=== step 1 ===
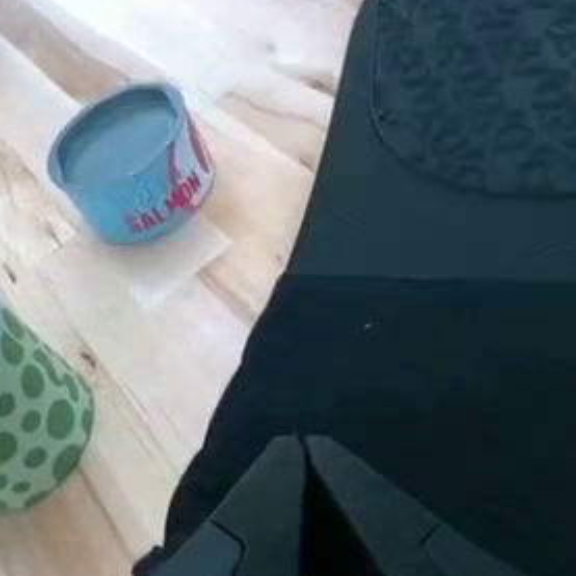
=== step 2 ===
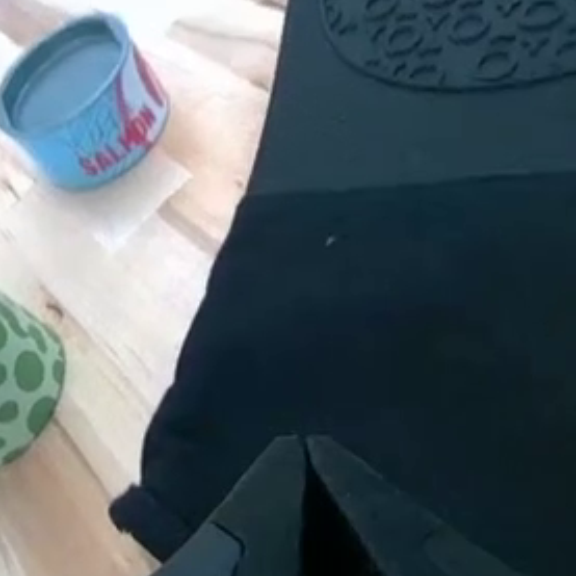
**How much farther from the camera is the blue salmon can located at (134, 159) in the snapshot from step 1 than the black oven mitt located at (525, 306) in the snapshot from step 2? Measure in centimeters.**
12.3 cm

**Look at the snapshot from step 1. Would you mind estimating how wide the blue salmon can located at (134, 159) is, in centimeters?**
6.0 cm

